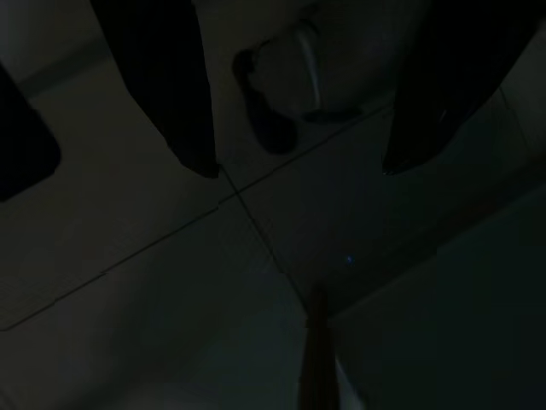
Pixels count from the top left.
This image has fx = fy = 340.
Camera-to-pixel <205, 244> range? 65.0 cm
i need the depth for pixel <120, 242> 64.1 cm
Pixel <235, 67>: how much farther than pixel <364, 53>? 39.9 cm
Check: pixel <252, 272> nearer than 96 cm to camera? yes
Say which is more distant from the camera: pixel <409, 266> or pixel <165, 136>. pixel <409, 266>
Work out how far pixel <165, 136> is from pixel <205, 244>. 58.0 cm
